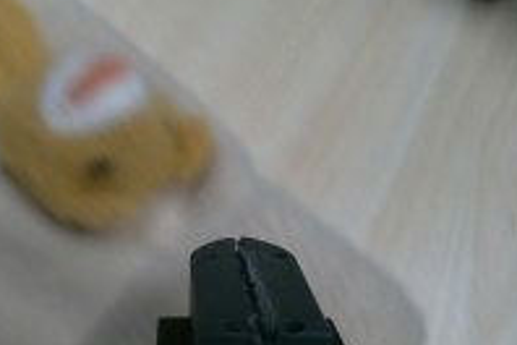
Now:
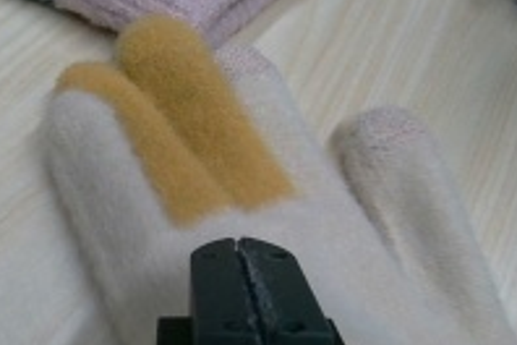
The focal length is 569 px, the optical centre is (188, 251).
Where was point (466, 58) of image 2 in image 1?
out of view
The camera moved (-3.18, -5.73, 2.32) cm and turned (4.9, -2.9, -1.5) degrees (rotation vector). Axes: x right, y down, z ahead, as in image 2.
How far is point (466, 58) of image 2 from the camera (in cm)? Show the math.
In image 1: out of view, so can't triangulate
Depth ≈ 19.8 cm
